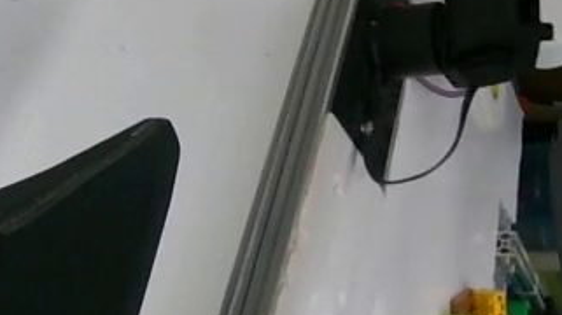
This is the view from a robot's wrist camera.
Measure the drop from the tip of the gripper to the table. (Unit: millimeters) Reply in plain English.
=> The drop is 176 millimeters.
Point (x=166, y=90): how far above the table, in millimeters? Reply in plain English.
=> It's 0 millimeters up.
